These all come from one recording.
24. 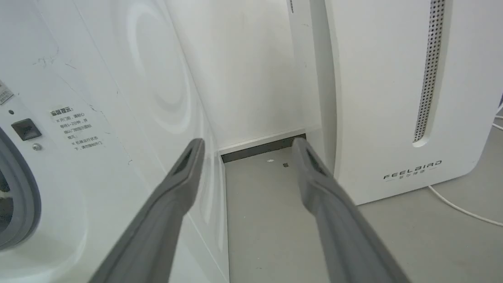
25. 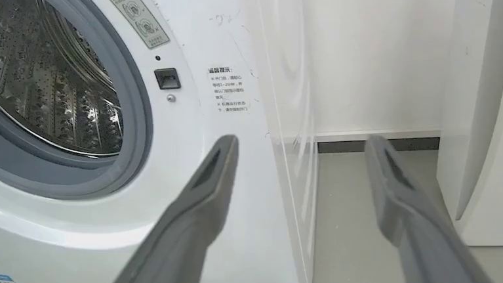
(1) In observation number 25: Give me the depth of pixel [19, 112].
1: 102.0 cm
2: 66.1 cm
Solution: 2
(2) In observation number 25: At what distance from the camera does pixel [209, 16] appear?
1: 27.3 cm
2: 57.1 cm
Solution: 1
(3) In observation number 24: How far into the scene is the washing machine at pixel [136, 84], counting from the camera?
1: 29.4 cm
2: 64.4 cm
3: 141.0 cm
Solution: 1
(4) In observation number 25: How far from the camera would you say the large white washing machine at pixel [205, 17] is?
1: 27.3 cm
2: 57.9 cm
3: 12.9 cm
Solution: 1
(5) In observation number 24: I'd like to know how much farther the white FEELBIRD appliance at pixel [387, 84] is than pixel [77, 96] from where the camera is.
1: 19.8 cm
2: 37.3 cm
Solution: 1
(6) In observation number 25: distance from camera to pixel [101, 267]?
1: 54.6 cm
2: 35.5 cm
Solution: 1
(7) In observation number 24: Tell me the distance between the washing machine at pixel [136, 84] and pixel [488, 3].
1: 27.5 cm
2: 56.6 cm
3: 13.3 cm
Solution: 2
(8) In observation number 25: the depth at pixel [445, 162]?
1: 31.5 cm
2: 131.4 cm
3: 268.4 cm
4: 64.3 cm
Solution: 4
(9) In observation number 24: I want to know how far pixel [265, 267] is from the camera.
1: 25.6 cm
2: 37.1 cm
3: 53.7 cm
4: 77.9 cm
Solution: 3
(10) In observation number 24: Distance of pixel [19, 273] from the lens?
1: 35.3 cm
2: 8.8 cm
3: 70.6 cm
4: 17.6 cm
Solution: 1
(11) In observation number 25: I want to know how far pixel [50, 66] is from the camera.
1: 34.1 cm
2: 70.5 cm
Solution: 2
